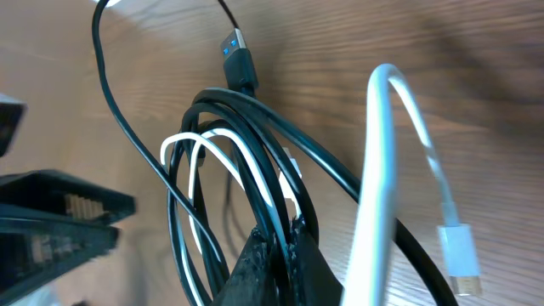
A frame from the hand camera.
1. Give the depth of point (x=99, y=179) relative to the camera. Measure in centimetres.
61.8
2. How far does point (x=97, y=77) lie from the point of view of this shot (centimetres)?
77.0
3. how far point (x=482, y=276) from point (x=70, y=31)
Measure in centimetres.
101.6
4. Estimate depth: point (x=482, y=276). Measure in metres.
0.183
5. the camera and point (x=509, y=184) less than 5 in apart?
No.
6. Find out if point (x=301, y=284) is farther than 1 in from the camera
Yes.
